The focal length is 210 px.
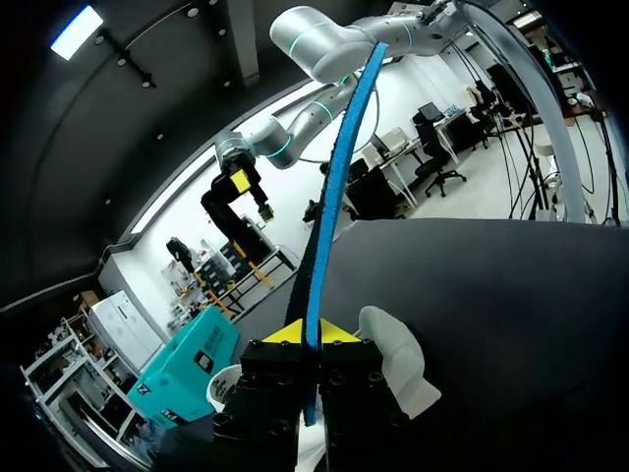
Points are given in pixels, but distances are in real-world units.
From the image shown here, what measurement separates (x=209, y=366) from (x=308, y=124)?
754mm

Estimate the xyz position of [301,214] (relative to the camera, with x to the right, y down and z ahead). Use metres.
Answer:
(-0.154, -0.405, 3.163)

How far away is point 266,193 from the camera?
3.104 m

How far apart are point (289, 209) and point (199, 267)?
1.617 metres

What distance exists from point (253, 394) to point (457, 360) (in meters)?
0.212

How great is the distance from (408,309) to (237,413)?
0.972ft

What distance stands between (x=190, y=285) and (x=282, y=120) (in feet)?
10.550

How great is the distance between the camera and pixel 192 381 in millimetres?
336

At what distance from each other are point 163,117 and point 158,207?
1.451 m

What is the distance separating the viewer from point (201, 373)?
0.385 meters

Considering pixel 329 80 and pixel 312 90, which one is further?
pixel 312 90

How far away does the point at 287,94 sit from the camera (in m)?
2.673

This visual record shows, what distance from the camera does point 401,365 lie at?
129 millimetres

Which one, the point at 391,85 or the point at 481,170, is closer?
the point at 481,170

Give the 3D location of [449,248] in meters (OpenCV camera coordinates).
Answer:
(0.254, 0.013, 0.321)

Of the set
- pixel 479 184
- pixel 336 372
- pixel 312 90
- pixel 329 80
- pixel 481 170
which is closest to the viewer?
pixel 336 372

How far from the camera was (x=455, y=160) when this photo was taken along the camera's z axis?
279.5cm

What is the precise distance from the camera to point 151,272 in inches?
117.00

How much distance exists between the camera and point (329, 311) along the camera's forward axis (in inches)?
17.50

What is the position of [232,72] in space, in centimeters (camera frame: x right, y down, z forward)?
(-118.2, -253.5, 217.3)

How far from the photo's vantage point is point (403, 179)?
321.4 centimetres

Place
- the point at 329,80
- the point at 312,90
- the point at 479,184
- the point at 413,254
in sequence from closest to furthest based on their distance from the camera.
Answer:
the point at 329,80
the point at 413,254
the point at 479,184
the point at 312,90

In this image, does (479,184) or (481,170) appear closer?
(479,184)
